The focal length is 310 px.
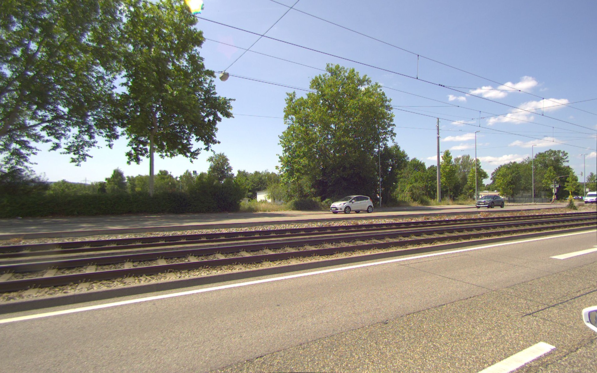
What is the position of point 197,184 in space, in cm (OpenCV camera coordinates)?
(-867, -35, 2572)

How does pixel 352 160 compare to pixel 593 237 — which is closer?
pixel 593 237

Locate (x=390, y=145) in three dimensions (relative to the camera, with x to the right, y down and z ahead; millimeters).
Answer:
(11149, -5149, 38050)

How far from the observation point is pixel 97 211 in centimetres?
2078

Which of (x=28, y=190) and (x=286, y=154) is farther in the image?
(x=286, y=154)

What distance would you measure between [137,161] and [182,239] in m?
19.9

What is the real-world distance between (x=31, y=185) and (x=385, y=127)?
103 ft

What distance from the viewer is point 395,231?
11266 millimetres

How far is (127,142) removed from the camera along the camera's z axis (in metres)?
25.8

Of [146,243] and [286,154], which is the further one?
[286,154]

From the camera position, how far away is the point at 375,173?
4102 cm

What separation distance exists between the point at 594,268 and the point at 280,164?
85.4 ft

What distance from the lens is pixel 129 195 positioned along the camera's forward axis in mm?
22104

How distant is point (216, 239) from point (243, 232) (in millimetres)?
2129

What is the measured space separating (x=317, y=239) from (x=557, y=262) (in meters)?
5.79

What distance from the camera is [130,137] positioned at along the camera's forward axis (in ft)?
88.4

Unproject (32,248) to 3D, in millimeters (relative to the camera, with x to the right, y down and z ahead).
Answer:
(-7298, 1569, 8315)

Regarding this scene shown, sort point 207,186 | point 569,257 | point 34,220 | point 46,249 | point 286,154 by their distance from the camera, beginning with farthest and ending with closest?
point 286,154 → point 207,186 → point 34,220 → point 46,249 → point 569,257

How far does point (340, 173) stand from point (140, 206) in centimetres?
1905

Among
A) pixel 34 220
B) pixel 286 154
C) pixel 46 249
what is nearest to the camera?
pixel 46 249

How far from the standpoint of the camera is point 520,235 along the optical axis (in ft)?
33.0

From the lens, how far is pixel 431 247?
25.6 feet

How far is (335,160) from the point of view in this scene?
3228 cm
